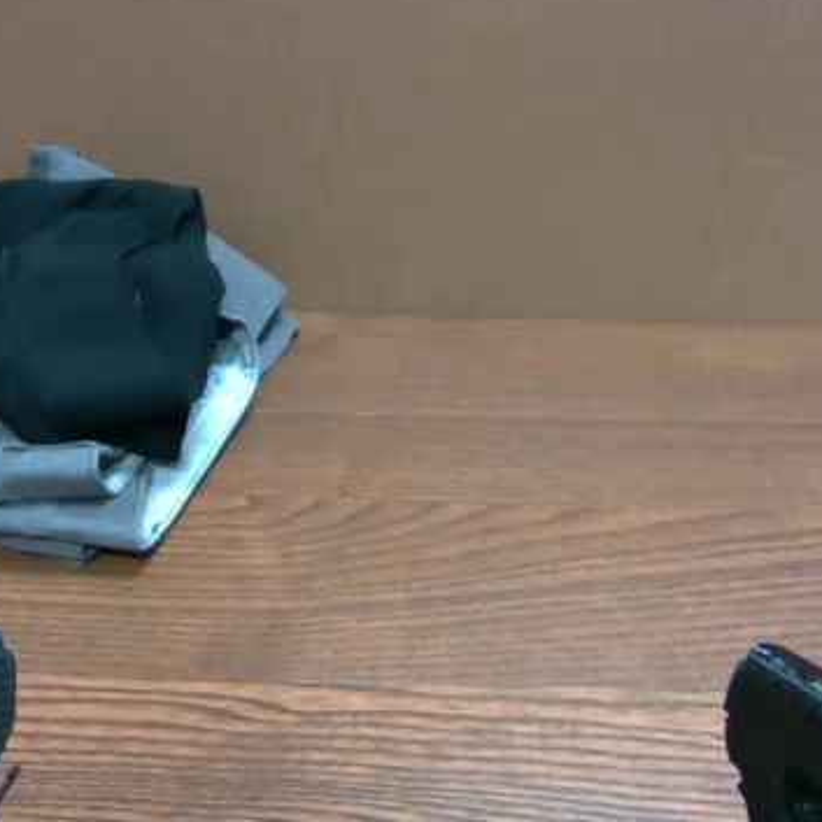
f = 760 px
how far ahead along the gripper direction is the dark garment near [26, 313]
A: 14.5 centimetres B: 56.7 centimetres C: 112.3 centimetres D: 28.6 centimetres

D

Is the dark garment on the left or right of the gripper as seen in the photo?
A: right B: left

B

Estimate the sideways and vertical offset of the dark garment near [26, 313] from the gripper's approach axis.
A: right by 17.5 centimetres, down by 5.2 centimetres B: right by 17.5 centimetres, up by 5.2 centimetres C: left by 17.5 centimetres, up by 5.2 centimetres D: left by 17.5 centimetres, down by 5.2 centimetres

D

